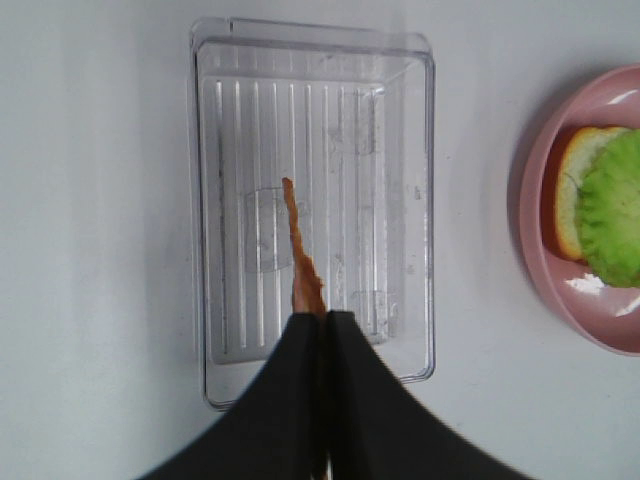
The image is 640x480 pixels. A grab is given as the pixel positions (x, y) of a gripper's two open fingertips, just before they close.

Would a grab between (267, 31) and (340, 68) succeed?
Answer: No

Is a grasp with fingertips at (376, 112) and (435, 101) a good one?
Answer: Yes

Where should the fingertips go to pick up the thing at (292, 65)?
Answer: [[341, 1], [345, 111]]

